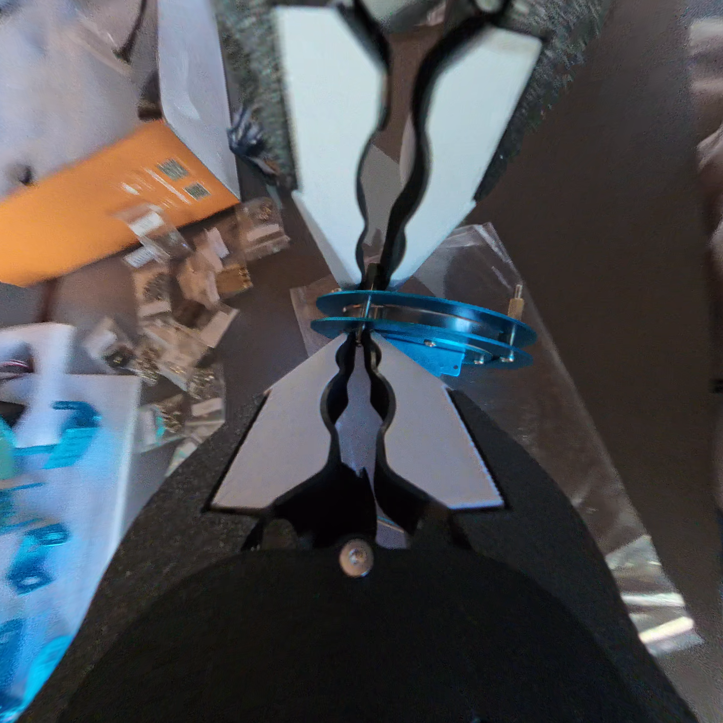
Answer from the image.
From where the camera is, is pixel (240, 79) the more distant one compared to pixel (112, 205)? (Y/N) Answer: N
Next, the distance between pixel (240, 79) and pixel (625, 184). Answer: About 269 millimetres
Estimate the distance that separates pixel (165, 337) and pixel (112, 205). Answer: About 119 millimetres
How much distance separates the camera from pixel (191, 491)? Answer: About 66 millimetres
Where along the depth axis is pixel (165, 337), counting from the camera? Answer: About 285 millimetres
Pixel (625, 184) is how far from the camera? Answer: About 219 millimetres
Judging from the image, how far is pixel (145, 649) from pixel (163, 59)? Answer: About 340 millimetres
